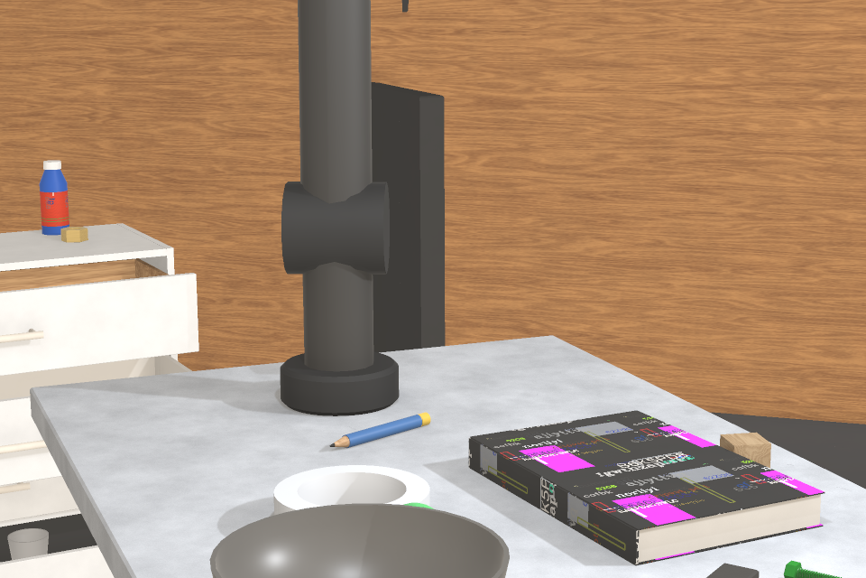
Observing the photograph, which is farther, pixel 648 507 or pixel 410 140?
pixel 410 140

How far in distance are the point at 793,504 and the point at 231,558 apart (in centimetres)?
39.4

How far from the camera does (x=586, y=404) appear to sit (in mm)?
1383

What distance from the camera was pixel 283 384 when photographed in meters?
1.372

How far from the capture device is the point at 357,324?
1358 mm

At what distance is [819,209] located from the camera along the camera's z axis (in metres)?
3.925

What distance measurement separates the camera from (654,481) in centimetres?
109.8

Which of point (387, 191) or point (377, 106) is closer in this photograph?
point (387, 191)

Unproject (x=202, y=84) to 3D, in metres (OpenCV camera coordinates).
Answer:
(-0.642, -0.569, 4.359)

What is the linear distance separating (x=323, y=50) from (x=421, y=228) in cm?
251.4

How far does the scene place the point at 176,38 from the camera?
4355mm

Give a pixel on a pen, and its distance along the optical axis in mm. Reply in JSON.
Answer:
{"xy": [382, 431], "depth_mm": 1280}

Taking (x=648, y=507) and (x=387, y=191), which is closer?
(x=648, y=507)

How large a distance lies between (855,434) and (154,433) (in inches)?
114.87

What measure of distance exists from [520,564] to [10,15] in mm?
3827

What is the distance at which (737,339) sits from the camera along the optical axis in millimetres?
4052

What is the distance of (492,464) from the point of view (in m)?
1.175

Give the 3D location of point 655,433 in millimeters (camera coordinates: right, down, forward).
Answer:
(172, 112, 1212)
